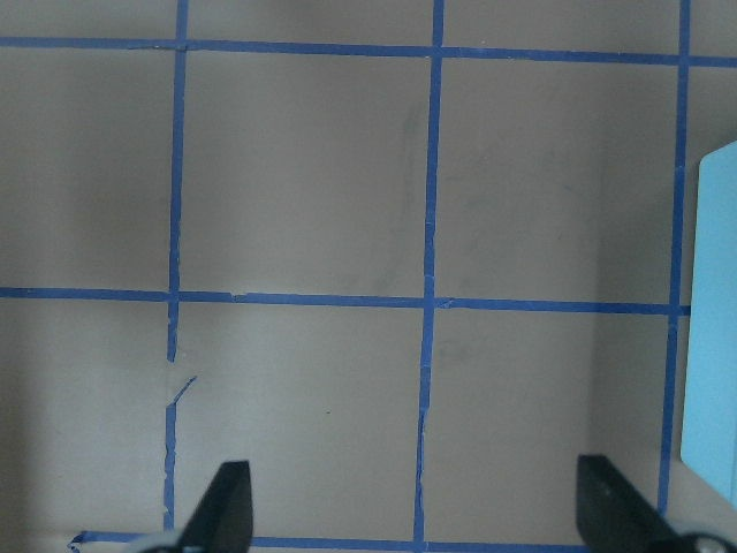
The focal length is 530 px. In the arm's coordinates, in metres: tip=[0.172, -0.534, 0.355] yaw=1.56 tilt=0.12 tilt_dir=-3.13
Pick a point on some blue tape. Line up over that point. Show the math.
Blue tape: pixel (169, 461)
Going straight down, the gripper lands at: (386, 346)
Error right in the picture ≈ -0.213 m
Error up in the picture ≈ -0.110 m
Picture right, in the arm's axes = (cos(yaw), sin(yaw)) = (cos(1.56), sin(1.56)) = (0.011, 1.000)
Picture up, in the arm's axes = (-sin(yaw), cos(yaw)) = (-1.000, 0.011)
Move = error right × picture right + error up × picture up = -0.213 × (0.011, 1.000) + (-0.110) × (-1.000, 0.011) = (0.108, -0.214) m
Target = tip + move = (0.172, -0.534) + (0.108, -0.214) = (0.280, -0.748) m
Length of the move = √(0.108² + (-0.214)²) = 0.240 m
Already lined up (within 0.02 m)? 0.240 ≥ 0.02, so no
